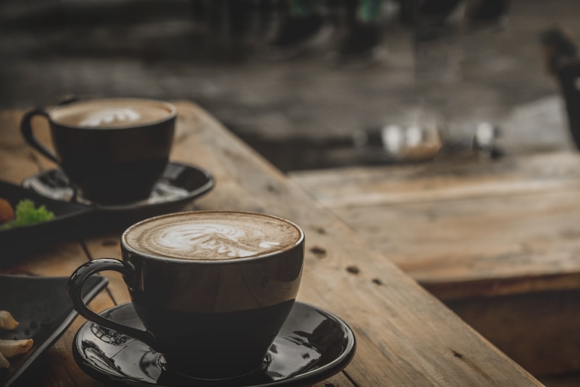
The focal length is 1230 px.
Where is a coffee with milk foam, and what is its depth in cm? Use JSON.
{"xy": [212, 235], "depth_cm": 66.1}
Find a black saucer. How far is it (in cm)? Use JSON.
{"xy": [159, 197], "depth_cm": 96.6}
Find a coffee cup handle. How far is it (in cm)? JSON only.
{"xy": [90, 314], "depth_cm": 64.8}
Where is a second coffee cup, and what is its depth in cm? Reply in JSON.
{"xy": [205, 288], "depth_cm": 62.2}
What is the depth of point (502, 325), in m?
1.29
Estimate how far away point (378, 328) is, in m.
0.74
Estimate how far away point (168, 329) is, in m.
0.64
